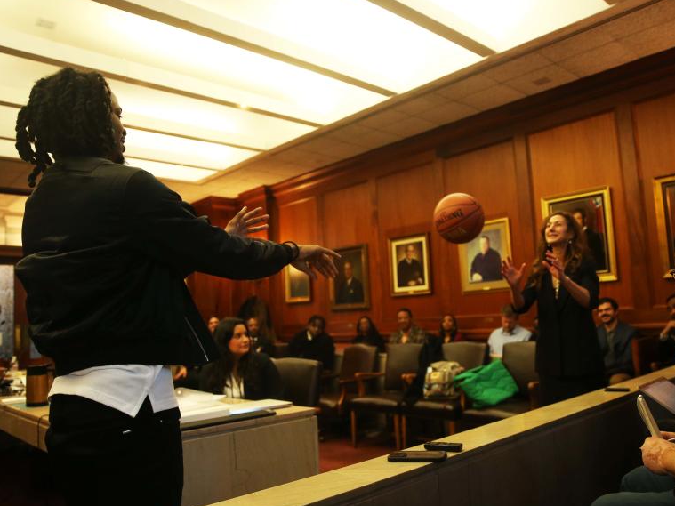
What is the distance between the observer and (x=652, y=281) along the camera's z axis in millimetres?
4959

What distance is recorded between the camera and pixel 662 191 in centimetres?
493

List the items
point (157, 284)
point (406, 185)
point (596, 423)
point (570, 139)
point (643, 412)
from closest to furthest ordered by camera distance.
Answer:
1. point (157, 284)
2. point (643, 412)
3. point (596, 423)
4. point (570, 139)
5. point (406, 185)

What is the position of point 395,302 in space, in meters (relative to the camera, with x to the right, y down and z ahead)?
(0.75, 0.64, 7.24)

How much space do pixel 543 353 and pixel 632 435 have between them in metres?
0.58

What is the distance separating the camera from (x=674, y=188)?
15.9 feet

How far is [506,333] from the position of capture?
18.0ft

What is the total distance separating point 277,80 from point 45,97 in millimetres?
4736

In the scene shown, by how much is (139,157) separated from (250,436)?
221 inches

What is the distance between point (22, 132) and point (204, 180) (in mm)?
7274

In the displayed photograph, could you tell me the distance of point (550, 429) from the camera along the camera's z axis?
180 cm

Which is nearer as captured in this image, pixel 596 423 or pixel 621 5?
pixel 596 423

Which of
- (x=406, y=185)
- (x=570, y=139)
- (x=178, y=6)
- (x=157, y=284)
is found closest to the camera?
(x=157, y=284)

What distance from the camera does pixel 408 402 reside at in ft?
15.9

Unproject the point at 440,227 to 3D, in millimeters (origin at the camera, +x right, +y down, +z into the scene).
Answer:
(697, -174, 3781)

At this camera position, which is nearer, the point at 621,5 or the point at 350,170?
the point at 621,5

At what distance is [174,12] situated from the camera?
396 cm

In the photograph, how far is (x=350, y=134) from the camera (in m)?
6.68

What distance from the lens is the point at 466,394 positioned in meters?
4.43

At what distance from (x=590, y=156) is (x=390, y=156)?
2579 millimetres

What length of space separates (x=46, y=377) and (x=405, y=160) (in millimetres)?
5164

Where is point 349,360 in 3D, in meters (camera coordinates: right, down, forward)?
(0.13, 1.18, 6.15)

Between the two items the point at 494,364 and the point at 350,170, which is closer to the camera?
the point at 494,364
